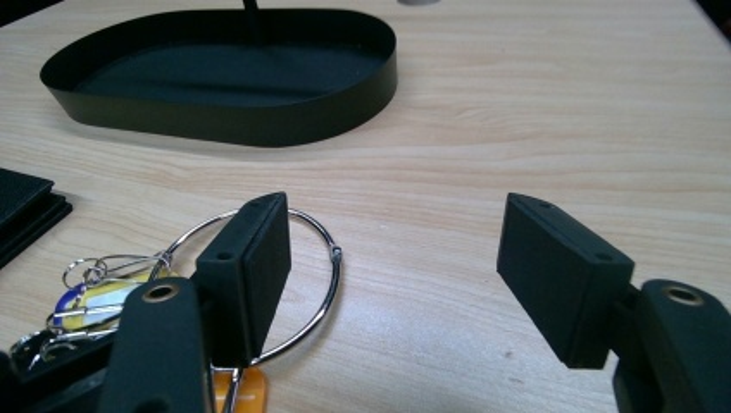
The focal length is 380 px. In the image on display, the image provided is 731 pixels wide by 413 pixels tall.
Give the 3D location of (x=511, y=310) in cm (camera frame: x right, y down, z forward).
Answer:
(5.7, 4.1, 14.6)

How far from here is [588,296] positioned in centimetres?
6.9

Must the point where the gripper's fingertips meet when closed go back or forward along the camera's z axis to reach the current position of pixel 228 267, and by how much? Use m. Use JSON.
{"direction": "back", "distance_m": 0.043}

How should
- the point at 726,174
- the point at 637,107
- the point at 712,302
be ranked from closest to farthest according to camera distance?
the point at 712,302, the point at 726,174, the point at 637,107

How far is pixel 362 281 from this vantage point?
163 mm

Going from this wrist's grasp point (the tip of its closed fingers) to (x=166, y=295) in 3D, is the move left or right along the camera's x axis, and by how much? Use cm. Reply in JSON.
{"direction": "left", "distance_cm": 4.5}

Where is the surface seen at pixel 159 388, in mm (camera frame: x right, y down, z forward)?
(-26, 24, 48)

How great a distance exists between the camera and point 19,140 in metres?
0.277

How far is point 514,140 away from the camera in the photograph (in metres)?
0.221

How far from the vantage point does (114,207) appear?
0.703ft

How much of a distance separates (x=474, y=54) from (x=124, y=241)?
280 mm

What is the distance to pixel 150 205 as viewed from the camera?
0.695 feet

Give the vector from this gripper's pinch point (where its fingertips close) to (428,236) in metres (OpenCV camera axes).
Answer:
(0.021, 0.008, 0.064)

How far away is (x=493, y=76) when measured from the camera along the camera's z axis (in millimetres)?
276

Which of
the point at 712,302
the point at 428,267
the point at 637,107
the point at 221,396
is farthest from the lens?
the point at 637,107

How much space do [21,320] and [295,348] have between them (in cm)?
12.8

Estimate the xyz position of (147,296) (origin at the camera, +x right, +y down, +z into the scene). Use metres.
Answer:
(-0.039, 0.016, 0.067)

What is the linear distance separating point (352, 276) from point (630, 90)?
0.226 metres

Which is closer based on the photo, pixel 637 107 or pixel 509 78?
pixel 637 107

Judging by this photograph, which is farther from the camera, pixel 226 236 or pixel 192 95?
pixel 192 95

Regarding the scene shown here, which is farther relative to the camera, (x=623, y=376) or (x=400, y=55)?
(x=400, y=55)

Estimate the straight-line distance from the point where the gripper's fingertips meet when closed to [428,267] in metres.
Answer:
0.059

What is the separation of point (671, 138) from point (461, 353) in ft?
0.591

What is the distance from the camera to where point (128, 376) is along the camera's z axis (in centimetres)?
5.0

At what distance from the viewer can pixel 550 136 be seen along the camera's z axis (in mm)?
220

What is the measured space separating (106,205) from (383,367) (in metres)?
0.186

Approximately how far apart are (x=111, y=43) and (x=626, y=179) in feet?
1.424
